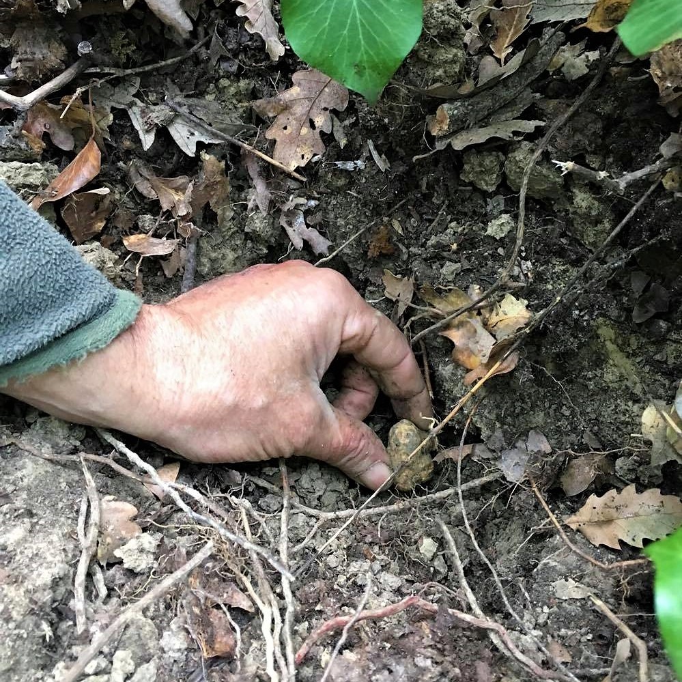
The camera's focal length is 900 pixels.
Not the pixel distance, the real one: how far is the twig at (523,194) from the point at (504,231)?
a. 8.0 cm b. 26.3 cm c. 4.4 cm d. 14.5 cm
c.
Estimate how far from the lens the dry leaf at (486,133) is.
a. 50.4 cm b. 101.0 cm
a.
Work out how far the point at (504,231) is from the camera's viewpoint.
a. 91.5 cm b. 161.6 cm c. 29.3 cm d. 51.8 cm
d.
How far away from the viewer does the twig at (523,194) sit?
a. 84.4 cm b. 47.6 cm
b.
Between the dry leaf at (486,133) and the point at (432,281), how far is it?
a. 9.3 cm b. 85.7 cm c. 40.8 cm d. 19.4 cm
a.
